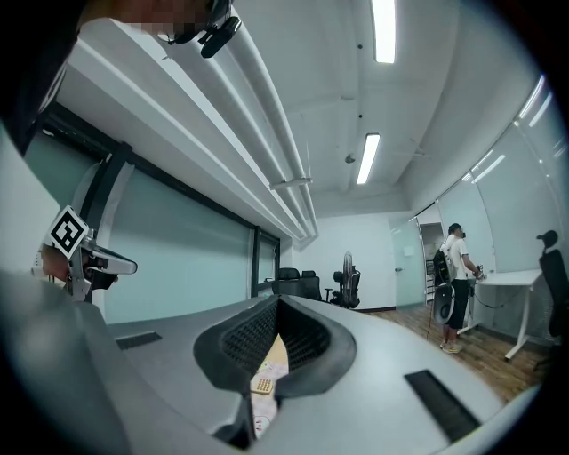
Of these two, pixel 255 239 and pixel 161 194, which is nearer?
pixel 161 194

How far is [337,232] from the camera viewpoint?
11.020ft

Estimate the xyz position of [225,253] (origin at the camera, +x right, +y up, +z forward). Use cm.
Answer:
(-62.1, -26.9, 136.3)

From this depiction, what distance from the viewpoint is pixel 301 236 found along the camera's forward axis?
11.397 feet

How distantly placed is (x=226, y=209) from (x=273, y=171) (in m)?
0.641

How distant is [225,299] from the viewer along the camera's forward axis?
4.164ft

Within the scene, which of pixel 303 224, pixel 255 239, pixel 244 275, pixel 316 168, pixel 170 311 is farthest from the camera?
pixel 316 168

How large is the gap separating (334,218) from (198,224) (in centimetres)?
323.4

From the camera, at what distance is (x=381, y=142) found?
1990 mm

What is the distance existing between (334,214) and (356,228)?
0.700m

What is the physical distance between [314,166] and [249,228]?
6.713 feet

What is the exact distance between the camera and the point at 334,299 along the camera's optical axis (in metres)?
2.599

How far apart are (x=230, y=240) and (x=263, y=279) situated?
98.7cm

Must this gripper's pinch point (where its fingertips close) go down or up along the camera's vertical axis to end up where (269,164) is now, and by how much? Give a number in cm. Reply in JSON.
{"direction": "up", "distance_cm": 57.0}

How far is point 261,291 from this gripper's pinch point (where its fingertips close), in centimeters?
214.8

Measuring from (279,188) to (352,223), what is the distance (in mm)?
2696

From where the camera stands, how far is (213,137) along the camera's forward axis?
74.1 centimetres

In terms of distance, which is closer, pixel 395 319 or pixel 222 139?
pixel 222 139

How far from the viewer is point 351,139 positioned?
1.946 m

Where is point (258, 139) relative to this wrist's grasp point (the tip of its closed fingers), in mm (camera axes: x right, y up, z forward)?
(-159, 650, 682)

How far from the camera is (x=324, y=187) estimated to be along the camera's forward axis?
359.3cm

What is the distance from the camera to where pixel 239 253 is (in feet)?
5.241

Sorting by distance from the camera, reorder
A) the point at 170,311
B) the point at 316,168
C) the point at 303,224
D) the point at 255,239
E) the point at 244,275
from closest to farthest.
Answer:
the point at 170,311, the point at 244,275, the point at 255,239, the point at 303,224, the point at 316,168

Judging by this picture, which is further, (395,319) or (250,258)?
(395,319)

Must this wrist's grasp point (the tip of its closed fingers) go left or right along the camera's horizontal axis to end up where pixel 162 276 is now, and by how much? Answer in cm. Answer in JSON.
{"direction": "left", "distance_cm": 82.9}

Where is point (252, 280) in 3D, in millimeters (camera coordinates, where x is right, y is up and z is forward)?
(-404, -690, 1701)

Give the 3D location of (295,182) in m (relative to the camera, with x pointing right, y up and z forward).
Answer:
(0.114, 0.424, 1.193)
